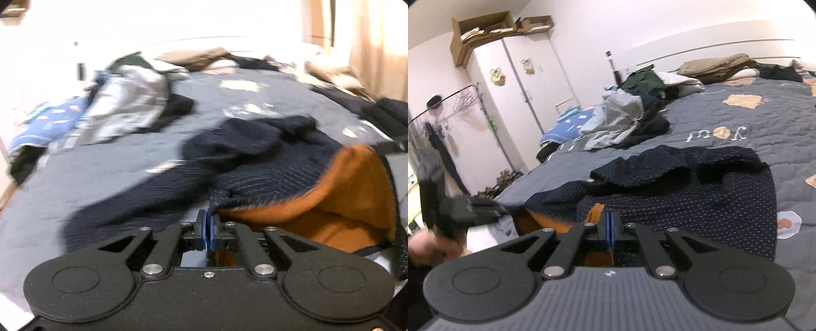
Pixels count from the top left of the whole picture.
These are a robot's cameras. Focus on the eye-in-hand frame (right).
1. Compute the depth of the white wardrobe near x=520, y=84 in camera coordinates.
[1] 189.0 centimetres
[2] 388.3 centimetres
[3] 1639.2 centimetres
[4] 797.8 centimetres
[1]
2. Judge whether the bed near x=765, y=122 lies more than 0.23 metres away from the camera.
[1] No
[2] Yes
[2]
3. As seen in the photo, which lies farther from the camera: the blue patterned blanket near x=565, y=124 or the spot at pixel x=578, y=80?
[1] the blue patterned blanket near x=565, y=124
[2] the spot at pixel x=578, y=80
[2]
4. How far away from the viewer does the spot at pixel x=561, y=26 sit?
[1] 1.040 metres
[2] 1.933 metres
[2]
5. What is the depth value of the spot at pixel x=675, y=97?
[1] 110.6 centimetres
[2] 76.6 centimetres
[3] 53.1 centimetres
[1]
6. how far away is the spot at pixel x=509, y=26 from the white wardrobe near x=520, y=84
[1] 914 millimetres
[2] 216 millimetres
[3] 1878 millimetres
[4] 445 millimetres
[1]
